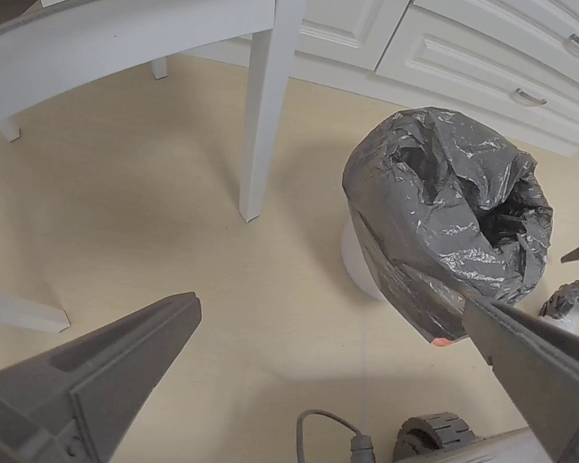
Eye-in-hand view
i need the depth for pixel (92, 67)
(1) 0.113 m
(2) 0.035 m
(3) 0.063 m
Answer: (1)
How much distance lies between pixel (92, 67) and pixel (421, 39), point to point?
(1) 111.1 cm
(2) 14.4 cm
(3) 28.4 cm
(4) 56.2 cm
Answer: (4)
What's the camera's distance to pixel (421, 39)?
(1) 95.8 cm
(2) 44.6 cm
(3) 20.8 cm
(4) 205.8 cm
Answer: (2)
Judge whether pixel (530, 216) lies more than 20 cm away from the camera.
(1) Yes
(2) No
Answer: (1)
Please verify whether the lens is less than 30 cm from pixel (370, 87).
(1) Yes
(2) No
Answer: (2)
